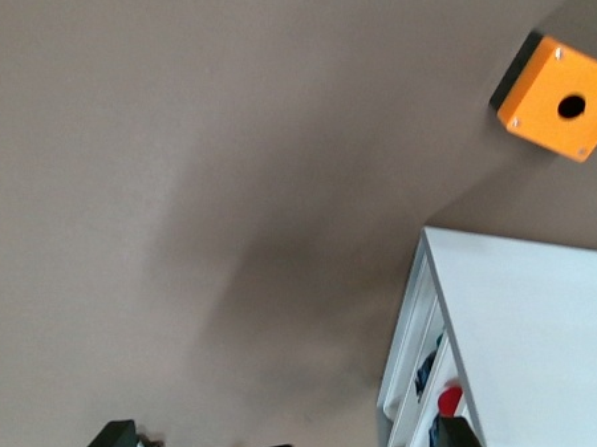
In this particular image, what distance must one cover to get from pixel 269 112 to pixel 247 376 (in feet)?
1.194

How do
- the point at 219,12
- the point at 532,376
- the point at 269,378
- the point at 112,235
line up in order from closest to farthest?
the point at 532,376, the point at 219,12, the point at 112,235, the point at 269,378

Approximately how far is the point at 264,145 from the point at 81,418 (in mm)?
524

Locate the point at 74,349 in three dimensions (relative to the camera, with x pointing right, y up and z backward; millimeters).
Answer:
(-291, -165, -676)

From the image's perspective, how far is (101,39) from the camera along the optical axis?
46.3cm

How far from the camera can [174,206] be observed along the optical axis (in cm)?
54.9

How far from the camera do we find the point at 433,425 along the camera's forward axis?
45.7cm

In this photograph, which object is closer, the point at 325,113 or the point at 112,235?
the point at 325,113

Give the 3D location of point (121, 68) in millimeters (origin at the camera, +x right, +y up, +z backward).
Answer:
(-160, 140, -476)

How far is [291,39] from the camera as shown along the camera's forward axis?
1.475 feet

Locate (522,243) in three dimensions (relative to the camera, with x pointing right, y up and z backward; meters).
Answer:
(0.234, -0.021, -0.525)

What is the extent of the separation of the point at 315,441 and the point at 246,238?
0.363 m

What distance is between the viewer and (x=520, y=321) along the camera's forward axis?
1.338 feet

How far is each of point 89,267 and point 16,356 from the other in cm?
20.6

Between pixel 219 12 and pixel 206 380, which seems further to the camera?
pixel 206 380

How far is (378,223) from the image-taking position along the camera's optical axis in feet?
1.769

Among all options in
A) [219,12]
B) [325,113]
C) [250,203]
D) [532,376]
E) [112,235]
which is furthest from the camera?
[112,235]

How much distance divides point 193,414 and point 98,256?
283 millimetres

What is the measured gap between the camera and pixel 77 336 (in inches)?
26.11

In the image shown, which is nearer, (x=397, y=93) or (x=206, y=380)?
(x=397, y=93)

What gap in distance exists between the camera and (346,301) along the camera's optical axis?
1.966 feet

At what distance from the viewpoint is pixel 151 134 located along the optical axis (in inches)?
19.98

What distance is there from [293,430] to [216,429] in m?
0.113
